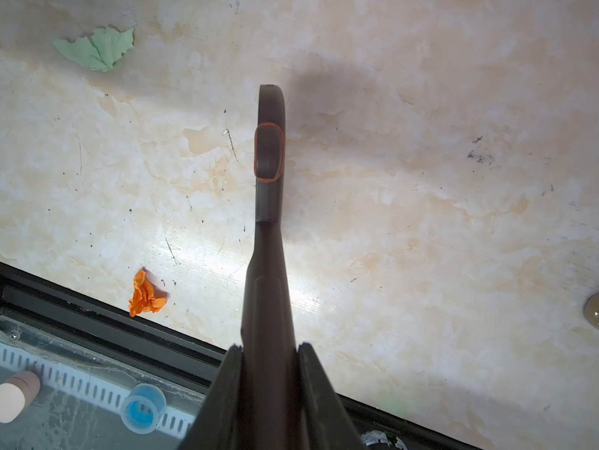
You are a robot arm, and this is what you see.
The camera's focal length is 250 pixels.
> Find the distance between point (x=20, y=333) and the camera. [centimetres]
Somewhere near 29.2 centimeters.
> depth of point (x=425, y=252)
[centimetres]
Around 29.7 centimeters.
> So how far away from us is point (x=84, y=35) in this picture? [centimetres]
Roughly 24.6 centimeters.
